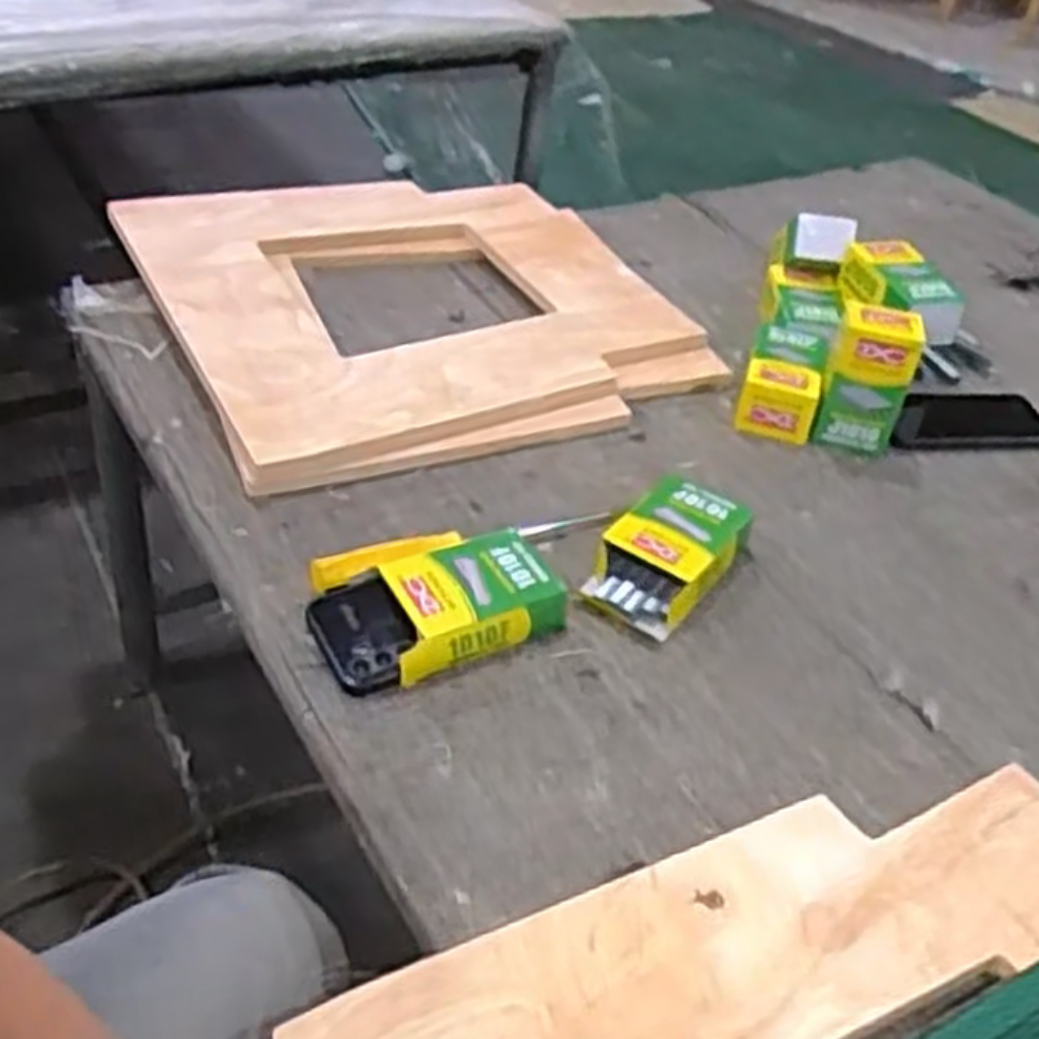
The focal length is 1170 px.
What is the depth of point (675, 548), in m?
0.852
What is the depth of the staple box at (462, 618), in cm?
80.9
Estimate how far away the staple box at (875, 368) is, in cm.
102.3
